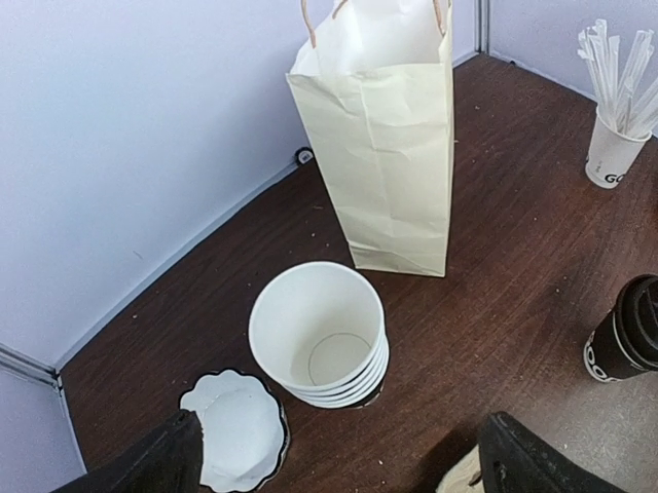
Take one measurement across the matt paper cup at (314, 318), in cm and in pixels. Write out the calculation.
Real size ≈ 9.6 cm
Edges: (307, 262), (325, 396)
Apparent size = √((325 − 307)² + (396 − 262)²) = 135 px
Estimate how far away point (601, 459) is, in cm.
24.4
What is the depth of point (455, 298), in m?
0.386
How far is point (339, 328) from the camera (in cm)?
30.9
